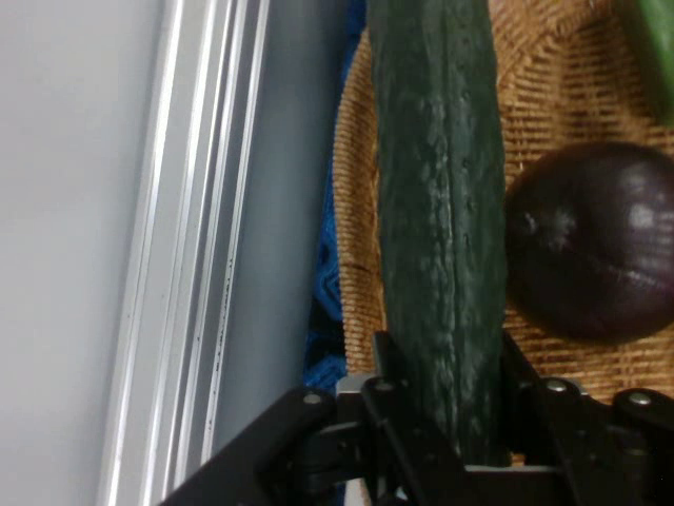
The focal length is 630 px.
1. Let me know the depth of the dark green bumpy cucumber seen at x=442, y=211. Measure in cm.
15.4
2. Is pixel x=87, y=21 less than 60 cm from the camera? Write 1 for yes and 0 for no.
1
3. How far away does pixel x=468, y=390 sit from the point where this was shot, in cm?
15.1
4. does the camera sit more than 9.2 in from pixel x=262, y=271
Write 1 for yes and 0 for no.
1
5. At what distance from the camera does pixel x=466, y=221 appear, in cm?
15.4
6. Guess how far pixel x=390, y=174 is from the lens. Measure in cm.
16.2
